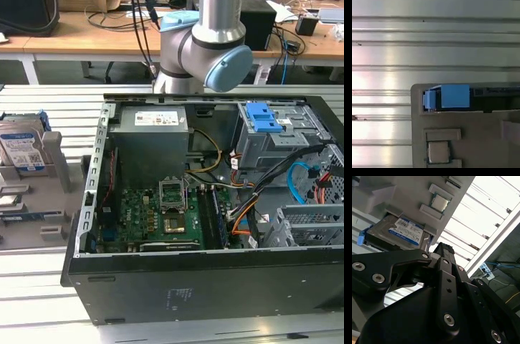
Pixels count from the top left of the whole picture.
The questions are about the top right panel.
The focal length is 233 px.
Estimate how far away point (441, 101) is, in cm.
21.3
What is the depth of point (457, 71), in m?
0.376
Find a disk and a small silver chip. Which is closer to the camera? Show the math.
Disk: at (487, 95), depth ~ 21.9 cm
Small silver chip: at (438, 153), depth ~ 35.4 cm
Compare the depths: 21.9 < 35.4
Closer to the camera: disk
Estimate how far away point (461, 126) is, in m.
0.364
